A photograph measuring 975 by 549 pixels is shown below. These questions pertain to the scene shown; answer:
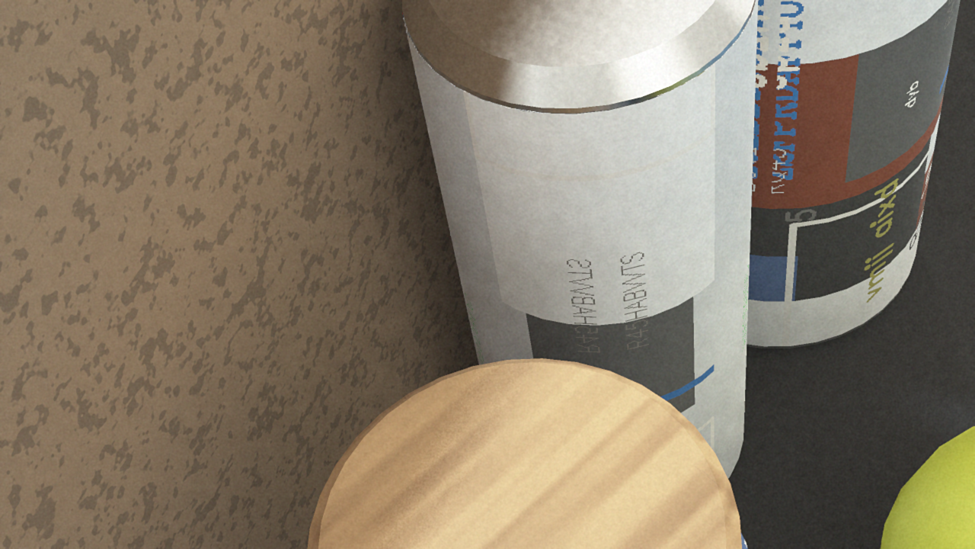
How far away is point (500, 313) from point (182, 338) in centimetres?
6.3

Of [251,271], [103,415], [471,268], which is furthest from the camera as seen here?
[471,268]

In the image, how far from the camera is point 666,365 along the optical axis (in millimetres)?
258

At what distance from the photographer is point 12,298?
17.5 centimetres

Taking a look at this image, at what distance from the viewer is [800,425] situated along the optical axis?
0.320 meters

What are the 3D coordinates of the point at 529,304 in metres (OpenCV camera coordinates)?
(0.007, 0.005, 0.246)

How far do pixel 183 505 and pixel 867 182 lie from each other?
5.70 inches

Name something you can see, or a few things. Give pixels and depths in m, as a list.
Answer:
- can (601, 185): 0.218 m

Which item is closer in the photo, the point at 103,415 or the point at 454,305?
the point at 103,415

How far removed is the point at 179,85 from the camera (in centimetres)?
19.3

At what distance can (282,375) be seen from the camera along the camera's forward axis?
24.2cm

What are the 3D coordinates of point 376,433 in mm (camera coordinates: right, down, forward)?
(-15, 22, 205)

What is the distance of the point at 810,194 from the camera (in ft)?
0.940

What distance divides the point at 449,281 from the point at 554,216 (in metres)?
0.072

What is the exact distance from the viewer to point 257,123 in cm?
21.2

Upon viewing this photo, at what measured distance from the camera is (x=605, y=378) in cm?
20.6

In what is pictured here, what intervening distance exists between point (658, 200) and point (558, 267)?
0.068ft

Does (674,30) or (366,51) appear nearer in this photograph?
(674,30)
